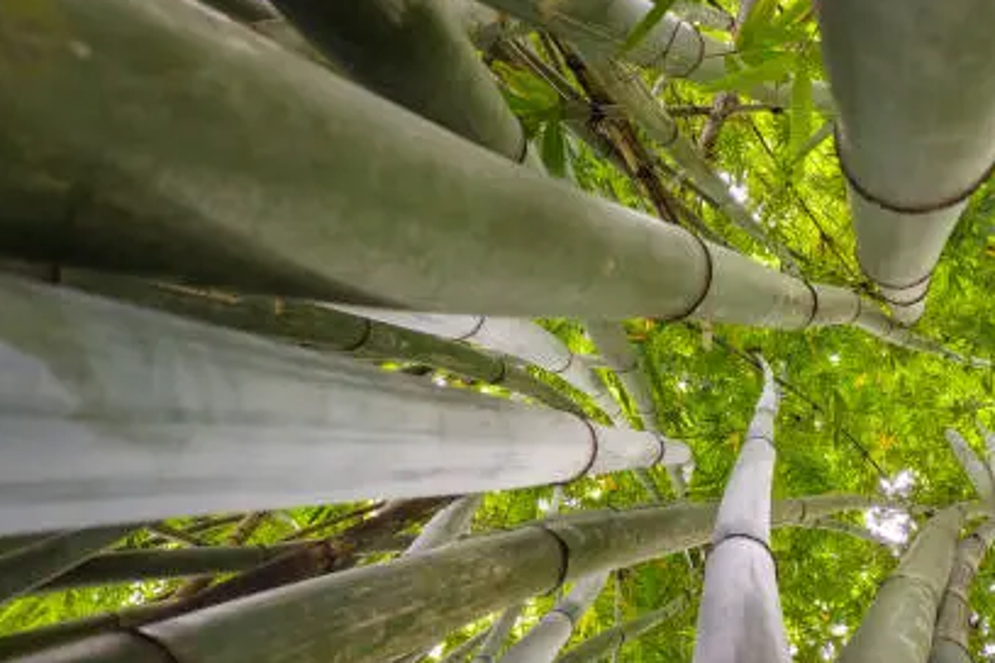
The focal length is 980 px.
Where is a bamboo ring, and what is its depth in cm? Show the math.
Position in the image: (908, 208)
Edge pixels: (837, 164), (976, 191)
Size in pixels = √((976 - 837)² + (191 - 164)²) = 142 px
Actual size ≈ 11.0 cm
Depth = focal length × actual size / size in pixels = 980 × 11.0 / 142 = 75.9 cm
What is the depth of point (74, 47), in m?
0.429
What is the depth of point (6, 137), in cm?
41.8
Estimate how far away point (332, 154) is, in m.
0.500
